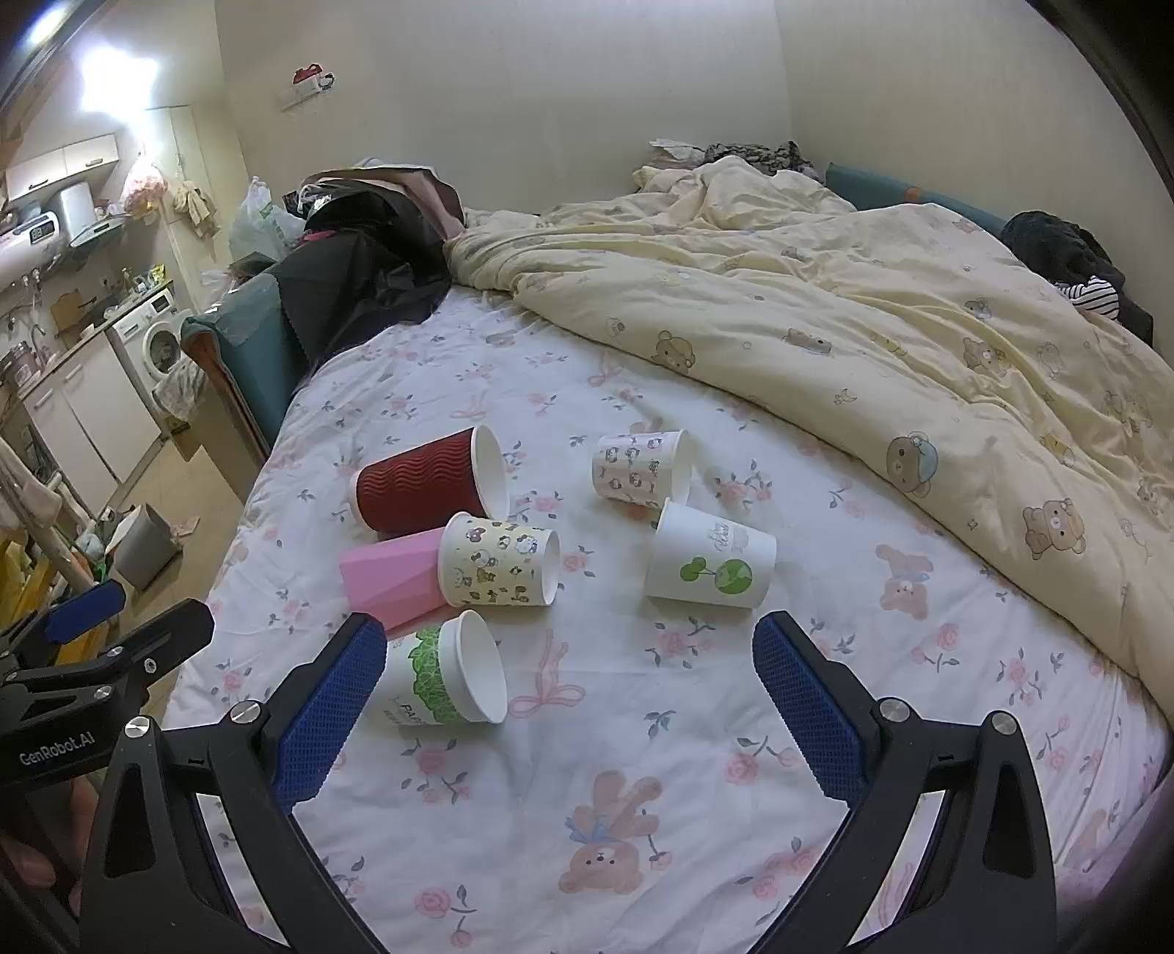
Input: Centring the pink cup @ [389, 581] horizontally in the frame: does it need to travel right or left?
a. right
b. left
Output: a
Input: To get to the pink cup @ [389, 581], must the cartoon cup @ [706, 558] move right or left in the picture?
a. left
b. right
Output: a
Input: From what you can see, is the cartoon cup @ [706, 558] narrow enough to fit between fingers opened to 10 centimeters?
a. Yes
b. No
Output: a
